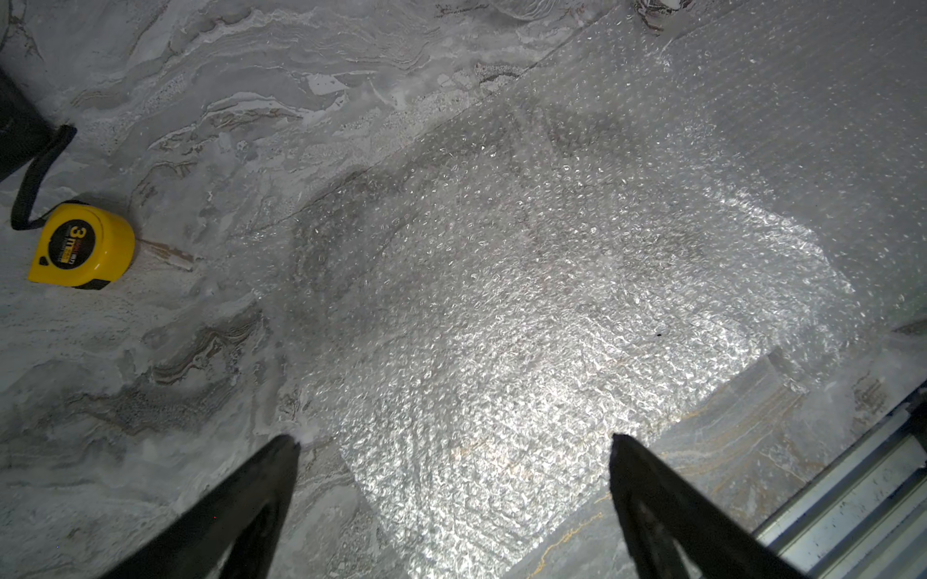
**Should you shift left or right to be lined up with the bubble wrap at x=555, y=270?**
right

**How far to go forward till I'm level with the bubble wrap at x=555, y=270?**
around 18.7 centimetres

